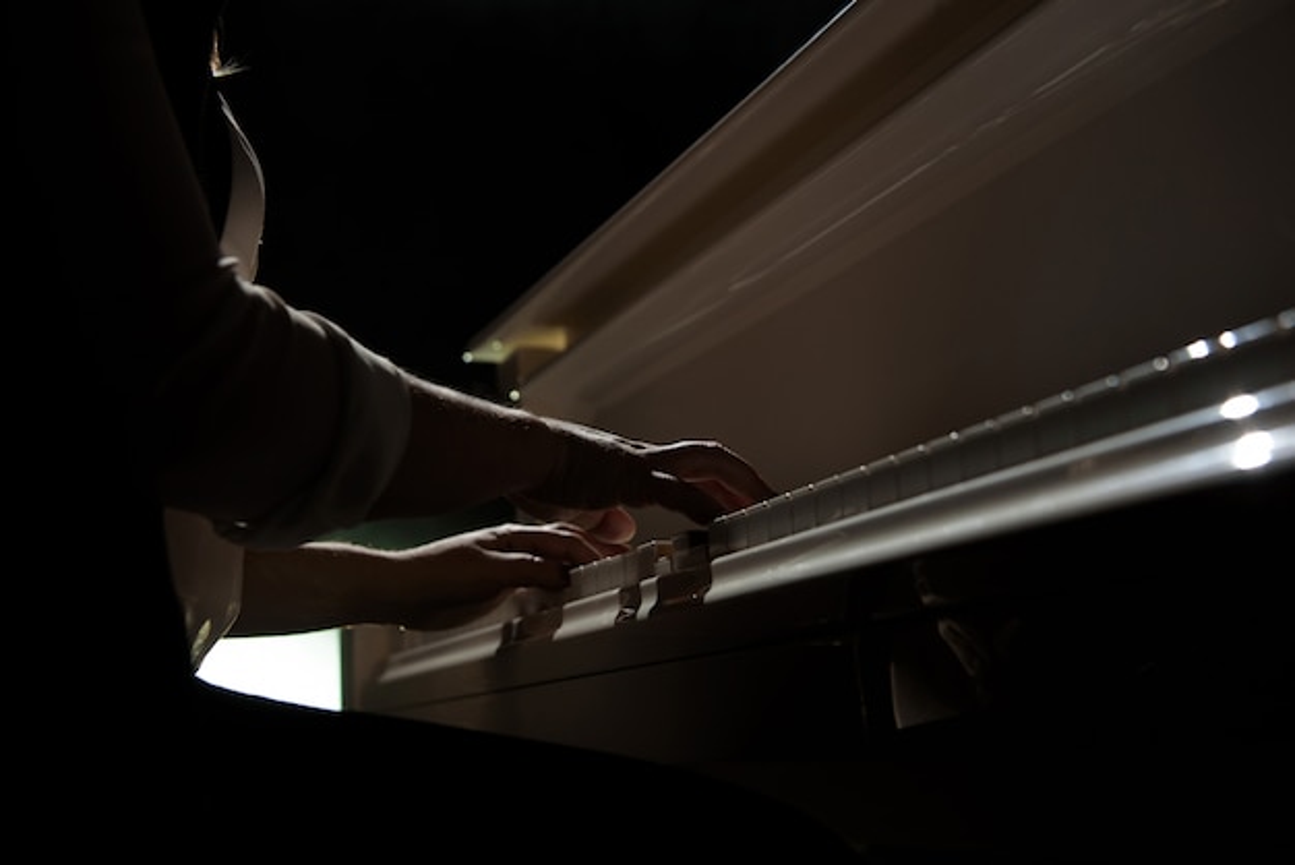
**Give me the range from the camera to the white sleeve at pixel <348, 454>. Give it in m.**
About 1.346 m.

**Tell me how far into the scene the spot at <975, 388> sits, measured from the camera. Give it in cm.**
It's about 172.2 cm away.

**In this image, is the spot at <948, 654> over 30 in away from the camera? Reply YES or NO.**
YES

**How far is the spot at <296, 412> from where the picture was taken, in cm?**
I'd say 132.3 cm.

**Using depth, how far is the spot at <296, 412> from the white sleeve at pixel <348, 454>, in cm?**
It's about 4.7 cm.

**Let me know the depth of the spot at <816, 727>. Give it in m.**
Approximately 1.430 m.

